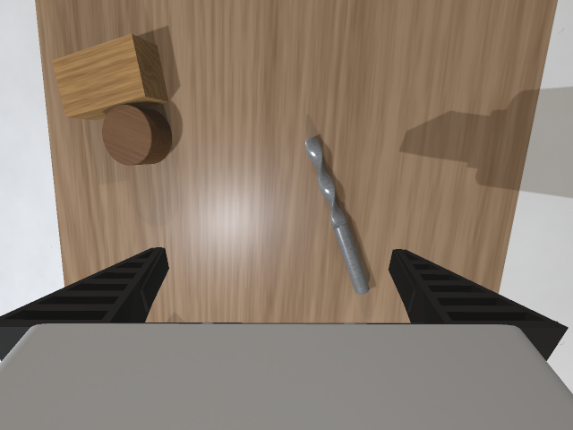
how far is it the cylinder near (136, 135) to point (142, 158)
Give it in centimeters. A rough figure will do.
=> Straight line: 2 cm.
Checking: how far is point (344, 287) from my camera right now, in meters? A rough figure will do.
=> Somewhere near 0.25 m.
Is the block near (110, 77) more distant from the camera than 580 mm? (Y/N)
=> N.
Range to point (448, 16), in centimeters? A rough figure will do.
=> Close to 20 cm.
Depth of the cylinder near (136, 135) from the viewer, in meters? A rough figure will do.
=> Somewhere near 0.25 m.
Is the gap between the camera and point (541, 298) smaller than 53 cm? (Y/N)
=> Y.
